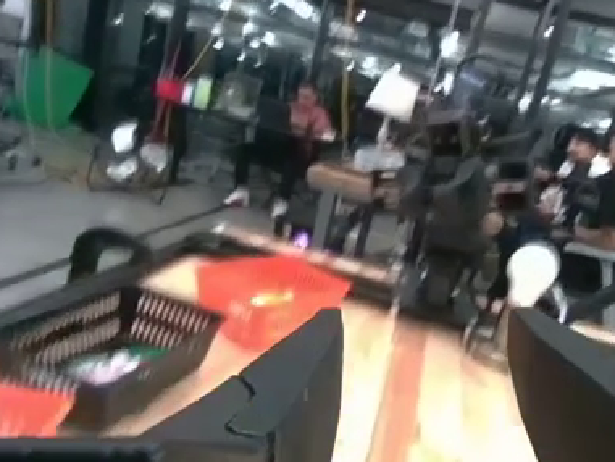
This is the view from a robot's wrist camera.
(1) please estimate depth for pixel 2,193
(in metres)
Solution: Roughly 3.84 meters from the viewpoint.
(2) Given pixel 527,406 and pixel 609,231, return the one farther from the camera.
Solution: I think pixel 609,231.
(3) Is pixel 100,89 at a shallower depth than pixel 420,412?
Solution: No
